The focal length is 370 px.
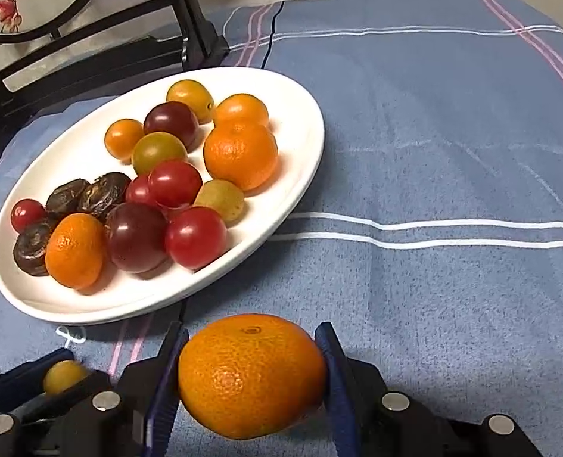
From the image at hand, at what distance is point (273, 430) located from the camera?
88 mm

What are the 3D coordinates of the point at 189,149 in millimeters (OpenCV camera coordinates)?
(-70, -61, 272)

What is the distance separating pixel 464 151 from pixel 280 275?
0.147 meters

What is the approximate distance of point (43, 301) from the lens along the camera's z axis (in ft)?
0.599

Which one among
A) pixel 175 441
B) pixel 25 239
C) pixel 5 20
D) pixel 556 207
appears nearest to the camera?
pixel 175 441

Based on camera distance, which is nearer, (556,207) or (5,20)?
(556,207)

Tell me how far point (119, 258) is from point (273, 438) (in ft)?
0.386

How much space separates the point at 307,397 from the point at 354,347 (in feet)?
0.219

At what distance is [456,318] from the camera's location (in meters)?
0.149

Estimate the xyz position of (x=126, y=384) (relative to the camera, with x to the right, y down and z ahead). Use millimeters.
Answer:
(-39, 39, 81)

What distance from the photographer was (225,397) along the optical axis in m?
0.084

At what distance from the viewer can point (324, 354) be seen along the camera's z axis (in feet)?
0.342

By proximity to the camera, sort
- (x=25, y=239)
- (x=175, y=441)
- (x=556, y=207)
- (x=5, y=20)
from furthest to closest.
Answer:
1. (x=5, y=20)
2. (x=25, y=239)
3. (x=556, y=207)
4. (x=175, y=441)

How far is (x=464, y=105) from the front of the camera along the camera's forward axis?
0.251 meters

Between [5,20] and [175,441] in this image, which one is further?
[5,20]

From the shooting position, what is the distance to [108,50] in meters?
0.360

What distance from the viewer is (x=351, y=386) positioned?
3.37 inches

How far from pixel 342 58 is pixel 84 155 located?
268mm

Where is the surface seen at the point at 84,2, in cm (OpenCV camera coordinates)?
(-21.2, -25.5, 30.6)

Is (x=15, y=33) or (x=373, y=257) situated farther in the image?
(x=15, y=33)

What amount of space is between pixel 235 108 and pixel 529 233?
200mm

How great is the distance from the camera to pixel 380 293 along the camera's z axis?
167 millimetres

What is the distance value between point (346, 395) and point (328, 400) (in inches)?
0.63
